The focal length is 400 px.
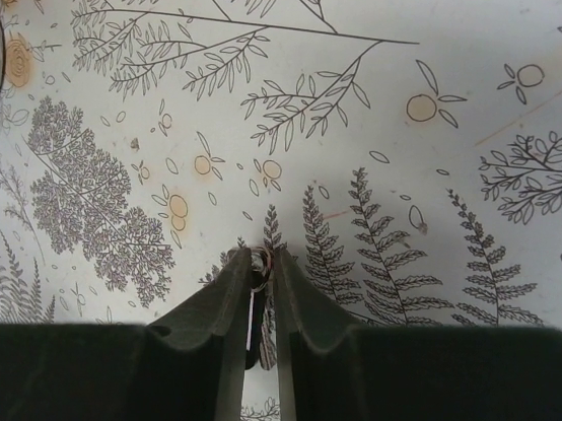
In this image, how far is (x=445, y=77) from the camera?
0.376ft

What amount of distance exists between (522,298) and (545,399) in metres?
0.098

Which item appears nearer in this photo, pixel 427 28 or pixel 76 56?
pixel 427 28

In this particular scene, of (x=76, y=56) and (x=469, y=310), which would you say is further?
(x=76, y=56)

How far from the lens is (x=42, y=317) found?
0.258 metres

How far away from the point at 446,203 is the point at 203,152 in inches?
3.74

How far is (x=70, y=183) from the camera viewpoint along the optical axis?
0.215m

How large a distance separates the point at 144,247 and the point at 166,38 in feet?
0.317

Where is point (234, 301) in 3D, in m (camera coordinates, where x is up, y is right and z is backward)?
(-0.021, -0.011, -0.094)

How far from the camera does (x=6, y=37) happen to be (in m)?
0.221

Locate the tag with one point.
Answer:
(255, 334)

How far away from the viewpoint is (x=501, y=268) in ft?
0.383

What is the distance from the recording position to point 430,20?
114mm

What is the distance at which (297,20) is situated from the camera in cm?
13.3

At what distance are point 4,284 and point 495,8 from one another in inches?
12.89

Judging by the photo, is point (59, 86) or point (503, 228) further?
point (59, 86)

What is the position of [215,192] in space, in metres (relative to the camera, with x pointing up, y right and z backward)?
(0.008, -0.027, -0.165)

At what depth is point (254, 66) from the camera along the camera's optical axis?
0.145 m
